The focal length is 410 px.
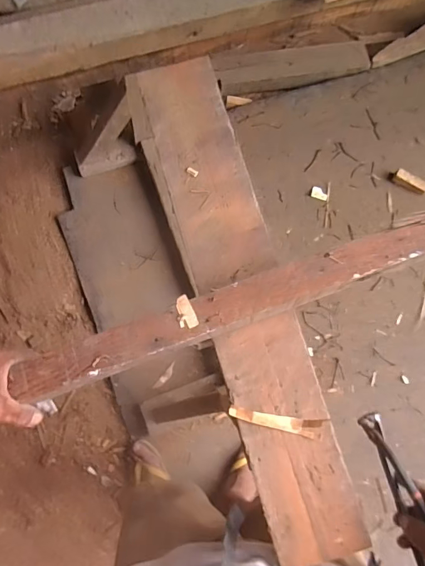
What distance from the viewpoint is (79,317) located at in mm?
1265

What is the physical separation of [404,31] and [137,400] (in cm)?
149.9

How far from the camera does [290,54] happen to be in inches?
52.72

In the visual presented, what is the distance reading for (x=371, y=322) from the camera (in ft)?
4.056

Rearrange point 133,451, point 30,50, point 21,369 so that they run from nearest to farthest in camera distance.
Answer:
point 21,369
point 30,50
point 133,451

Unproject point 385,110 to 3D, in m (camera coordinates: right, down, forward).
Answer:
(0.570, -0.568, 1.348)

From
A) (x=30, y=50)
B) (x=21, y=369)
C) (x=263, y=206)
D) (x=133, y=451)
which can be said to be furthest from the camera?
(x=263, y=206)

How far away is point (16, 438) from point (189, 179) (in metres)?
1.031

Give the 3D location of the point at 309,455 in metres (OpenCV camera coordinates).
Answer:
(0.115, 0.205, 0.487)

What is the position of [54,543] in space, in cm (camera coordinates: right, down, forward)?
(-44.7, 73.8, 116.1)

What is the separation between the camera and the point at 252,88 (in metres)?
1.389

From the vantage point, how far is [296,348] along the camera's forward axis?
0.511 metres

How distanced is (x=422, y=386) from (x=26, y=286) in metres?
1.241

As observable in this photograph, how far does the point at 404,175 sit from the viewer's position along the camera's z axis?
126.7cm

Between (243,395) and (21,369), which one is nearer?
(21,369)

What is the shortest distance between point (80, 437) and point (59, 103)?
108.5 centimetres

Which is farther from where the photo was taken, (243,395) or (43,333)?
(43,333)

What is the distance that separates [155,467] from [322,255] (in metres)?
0.926

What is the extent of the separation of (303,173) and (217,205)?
2.808 feet

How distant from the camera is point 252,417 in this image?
49.3 cm

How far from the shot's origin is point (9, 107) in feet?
4.475

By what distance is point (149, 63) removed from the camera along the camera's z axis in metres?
0.560

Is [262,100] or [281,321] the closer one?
[281,321]
